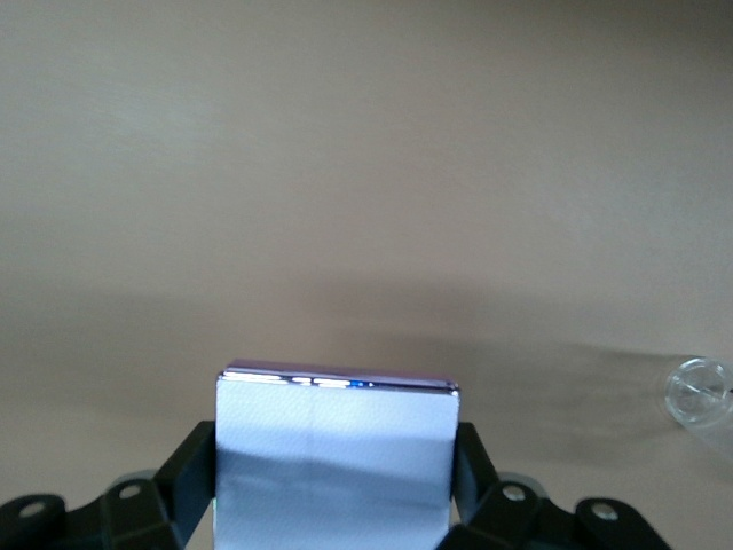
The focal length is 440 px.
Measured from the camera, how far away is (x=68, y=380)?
1.093ft

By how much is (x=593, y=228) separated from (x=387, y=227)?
16.4 centimetres

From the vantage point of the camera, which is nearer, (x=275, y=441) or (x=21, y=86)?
(x=275, y=441)

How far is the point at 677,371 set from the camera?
0.371 metres

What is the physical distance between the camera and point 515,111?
1.083 feet

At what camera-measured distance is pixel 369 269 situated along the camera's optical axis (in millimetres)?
339

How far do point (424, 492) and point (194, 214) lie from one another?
0.856ft

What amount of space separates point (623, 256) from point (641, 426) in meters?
0.150

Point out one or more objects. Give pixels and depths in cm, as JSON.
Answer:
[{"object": "phone", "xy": [336, 453], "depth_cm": 13.7}]

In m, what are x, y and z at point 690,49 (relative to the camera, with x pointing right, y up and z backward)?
(0.243, 0.172, -0.333)

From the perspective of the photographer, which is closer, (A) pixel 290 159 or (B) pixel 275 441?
(B) pixel 275 441

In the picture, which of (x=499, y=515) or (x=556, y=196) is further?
(x=556, y=196)

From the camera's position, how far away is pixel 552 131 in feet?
1.097

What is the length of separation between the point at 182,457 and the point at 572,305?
316 millimetres

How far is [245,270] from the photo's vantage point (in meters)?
0.332

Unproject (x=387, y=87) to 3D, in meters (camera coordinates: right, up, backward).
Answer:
(0.013, 0.137, -0.321)

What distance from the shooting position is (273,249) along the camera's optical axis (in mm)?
331

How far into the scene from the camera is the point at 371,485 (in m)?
0.138
